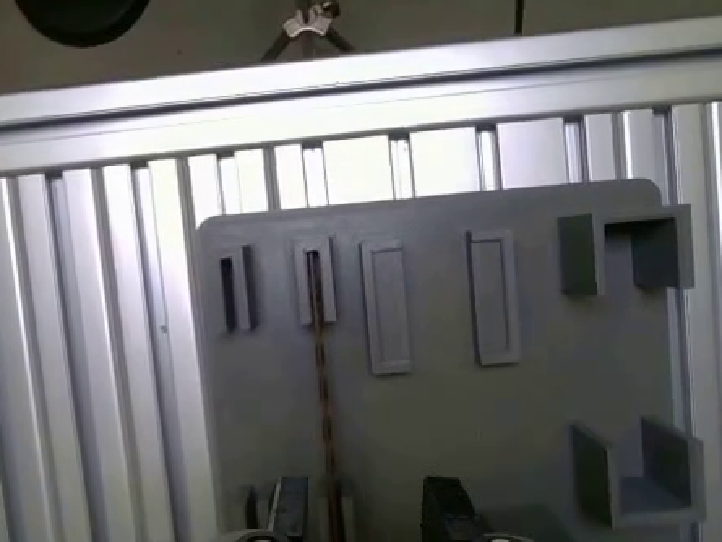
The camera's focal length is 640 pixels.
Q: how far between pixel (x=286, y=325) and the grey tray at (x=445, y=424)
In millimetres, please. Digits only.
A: 84
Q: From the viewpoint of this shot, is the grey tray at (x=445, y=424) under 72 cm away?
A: Yes.
